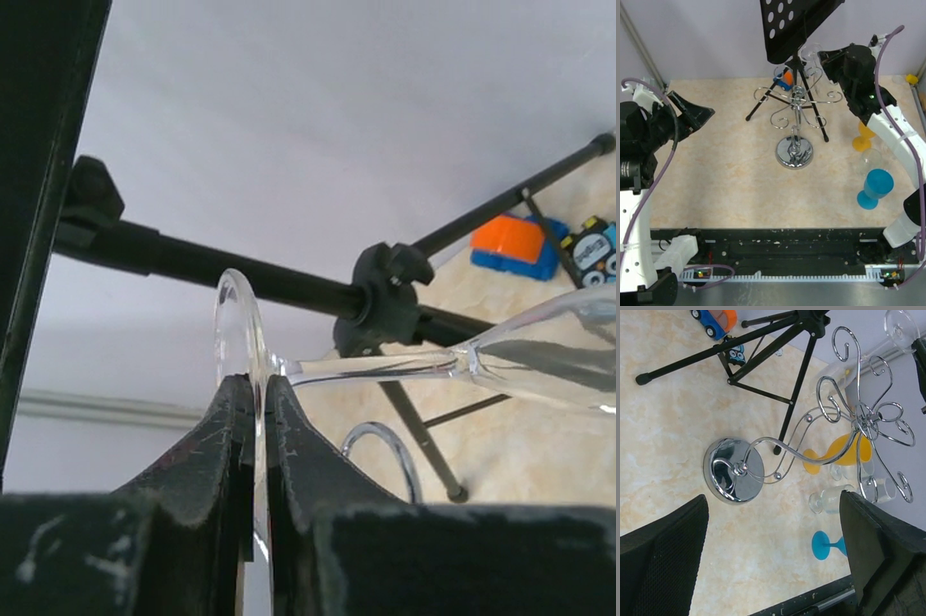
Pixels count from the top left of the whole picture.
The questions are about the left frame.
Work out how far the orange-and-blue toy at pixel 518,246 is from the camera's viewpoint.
It's about 49.3 cm away.

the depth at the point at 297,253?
Estimated at 59.7 cm.

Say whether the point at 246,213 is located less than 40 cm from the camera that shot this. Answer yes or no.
no

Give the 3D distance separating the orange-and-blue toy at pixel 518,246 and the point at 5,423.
Approximately 44.1 cm.

